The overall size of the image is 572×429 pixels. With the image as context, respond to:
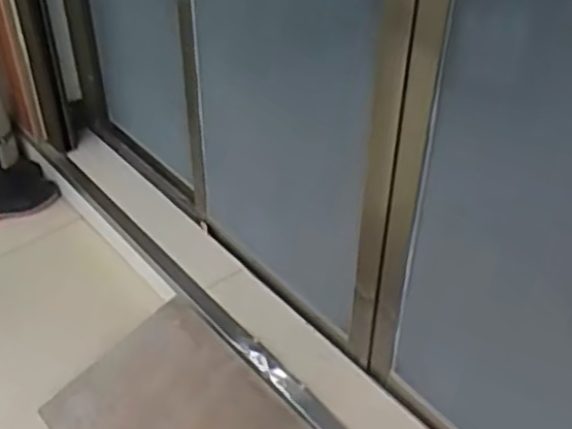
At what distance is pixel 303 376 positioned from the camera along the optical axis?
1473 millimetres

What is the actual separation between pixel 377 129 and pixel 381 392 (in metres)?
0.555

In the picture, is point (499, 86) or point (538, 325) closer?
point (499, 86)

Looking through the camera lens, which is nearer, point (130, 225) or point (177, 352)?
point (177, 352)

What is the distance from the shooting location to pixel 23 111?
181.9 cm

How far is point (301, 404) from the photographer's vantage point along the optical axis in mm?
1436

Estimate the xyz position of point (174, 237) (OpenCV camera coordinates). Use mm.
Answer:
(-256, 53, 1728)

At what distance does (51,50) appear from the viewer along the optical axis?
5.475ft

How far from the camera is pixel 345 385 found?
1.447 m

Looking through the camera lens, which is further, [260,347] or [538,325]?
[260,347]

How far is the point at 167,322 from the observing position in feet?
5.298

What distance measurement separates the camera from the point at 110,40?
5.555ft

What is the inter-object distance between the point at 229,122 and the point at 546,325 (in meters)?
0.716

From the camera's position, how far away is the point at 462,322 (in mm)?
1287

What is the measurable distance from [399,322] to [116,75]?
0.884 metres

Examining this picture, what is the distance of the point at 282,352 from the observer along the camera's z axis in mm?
1510

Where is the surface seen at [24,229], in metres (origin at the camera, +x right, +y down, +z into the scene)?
(-0.649, 0.037, 1.852)

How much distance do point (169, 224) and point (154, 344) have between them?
11.65 inches

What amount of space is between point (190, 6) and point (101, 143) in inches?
24.35

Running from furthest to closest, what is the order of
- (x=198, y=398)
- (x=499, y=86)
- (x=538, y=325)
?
(x=198, y=398) → (x=538, y=325) → (x=499, y=86)

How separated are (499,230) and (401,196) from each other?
0.155 m

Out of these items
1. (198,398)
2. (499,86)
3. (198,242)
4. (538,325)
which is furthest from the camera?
(198,242)

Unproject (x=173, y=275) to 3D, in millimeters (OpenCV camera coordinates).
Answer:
(-251, 137, 1676)
